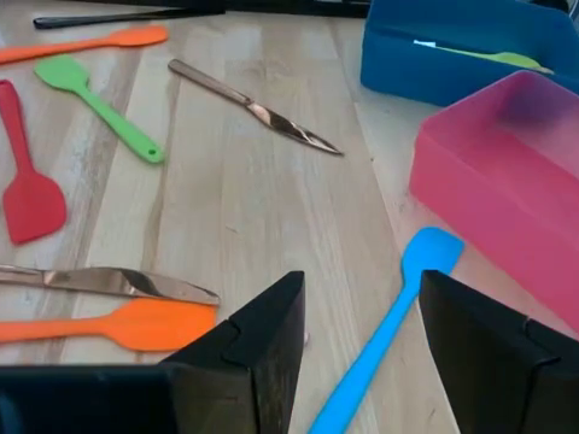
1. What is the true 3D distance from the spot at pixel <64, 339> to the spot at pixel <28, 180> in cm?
14.8 centimeters
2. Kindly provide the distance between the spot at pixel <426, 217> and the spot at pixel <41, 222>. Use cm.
30.7 centimeters
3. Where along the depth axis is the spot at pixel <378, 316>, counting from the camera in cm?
27.5 centimeters
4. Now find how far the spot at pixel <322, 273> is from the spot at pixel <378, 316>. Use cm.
5.2 centimeters
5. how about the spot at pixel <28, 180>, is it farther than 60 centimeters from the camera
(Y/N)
N
